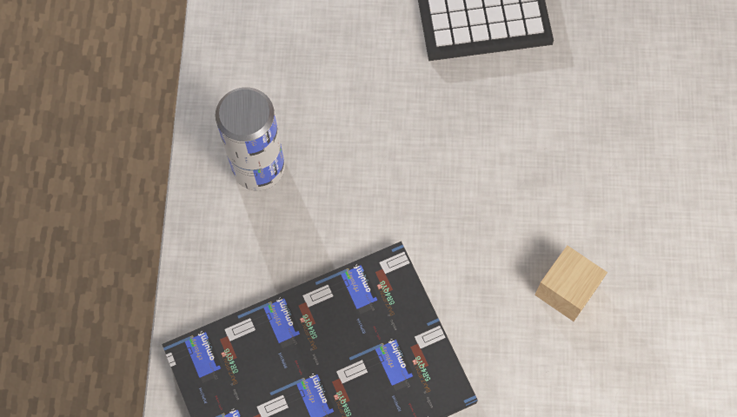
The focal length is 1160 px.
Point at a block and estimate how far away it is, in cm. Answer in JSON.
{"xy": [570, 283], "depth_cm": 107.6}
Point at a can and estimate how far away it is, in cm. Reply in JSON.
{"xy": [250, 138], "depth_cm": 103.3}
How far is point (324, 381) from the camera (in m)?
1.075
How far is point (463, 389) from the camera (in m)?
1.071
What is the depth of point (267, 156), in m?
1.083
